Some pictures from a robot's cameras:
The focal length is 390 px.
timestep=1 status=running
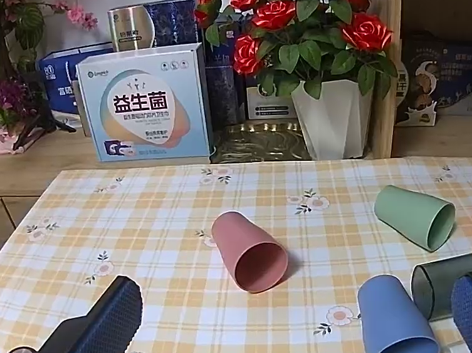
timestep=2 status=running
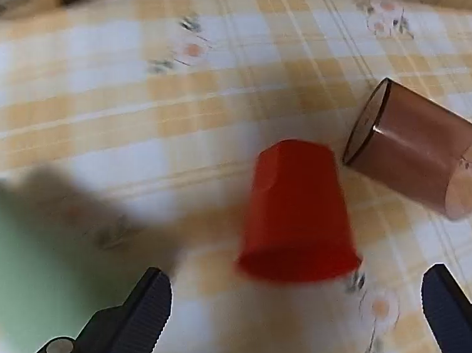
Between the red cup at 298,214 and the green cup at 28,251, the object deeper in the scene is the red cup.
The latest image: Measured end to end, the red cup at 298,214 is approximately 3.2 inches.
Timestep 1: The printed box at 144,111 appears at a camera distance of 30.0 inches.
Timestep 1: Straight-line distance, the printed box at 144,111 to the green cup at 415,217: 22.6 inches.
